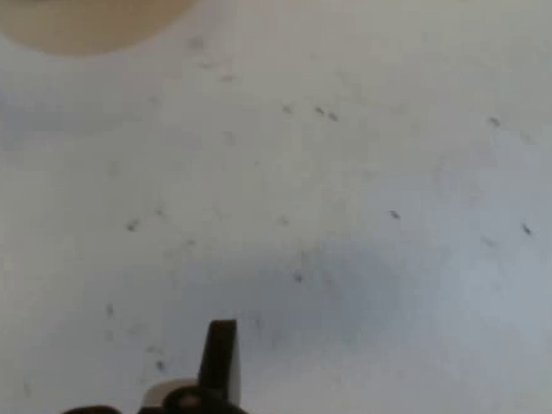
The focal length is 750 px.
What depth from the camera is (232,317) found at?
0.345 metres

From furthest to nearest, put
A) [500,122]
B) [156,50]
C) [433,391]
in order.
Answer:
[156,50] > [500,122] > [433,391]

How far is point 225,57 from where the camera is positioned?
15.11 inches

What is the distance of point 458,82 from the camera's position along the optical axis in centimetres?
35.7

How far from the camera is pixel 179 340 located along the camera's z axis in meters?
0.346

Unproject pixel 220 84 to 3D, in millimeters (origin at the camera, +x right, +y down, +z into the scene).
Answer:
(-28, -62, 380)

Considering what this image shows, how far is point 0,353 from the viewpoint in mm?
360

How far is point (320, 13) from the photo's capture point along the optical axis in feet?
1.250

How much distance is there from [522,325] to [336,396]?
0.085 m

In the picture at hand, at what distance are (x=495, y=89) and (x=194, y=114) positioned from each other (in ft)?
0.477

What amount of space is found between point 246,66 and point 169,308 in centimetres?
12.7

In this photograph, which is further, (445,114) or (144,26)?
(144,26)

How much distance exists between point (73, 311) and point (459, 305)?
0.179 m

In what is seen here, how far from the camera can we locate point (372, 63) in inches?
14.49

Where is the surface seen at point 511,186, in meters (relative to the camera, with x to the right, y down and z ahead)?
(0.105, -0.009, 0.339)

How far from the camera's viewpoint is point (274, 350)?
0.337 metres

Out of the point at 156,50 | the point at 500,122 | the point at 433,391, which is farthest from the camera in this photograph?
the point at 156,50

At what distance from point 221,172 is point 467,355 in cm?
14.1

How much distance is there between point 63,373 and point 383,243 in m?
0.161

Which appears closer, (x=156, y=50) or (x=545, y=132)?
(x=545, y=132)

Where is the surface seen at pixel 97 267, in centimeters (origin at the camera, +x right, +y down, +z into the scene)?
(-8.7, 2.9, 36.3)

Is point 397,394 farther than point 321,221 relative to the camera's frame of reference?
No

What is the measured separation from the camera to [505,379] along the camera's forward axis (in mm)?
316
